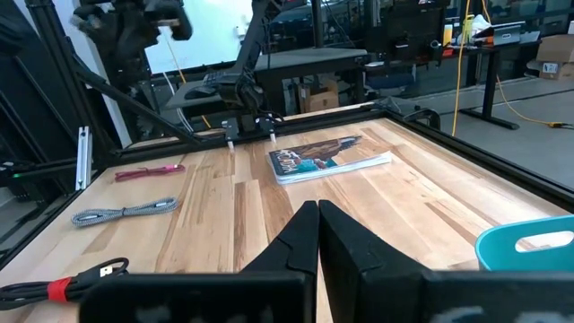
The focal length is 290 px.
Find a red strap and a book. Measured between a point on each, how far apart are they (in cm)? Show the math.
Red strap: at (56, 286), depth ≈ 30.5 cm
Book: at (335, 156), depth ≈ 56.7 cm
Offset in the image plane ≈ 36.1 cm
Depth offset = 56.7 - 30.5 = 26.2 cm
Total distance = sqrt(offset in the image plane^2 + depth offset^2) = sqrt(36.1^2 + 26.2^2) = 44.6 cm
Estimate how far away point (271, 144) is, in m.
0.700
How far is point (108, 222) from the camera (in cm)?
46.3
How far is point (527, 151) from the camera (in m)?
2.198
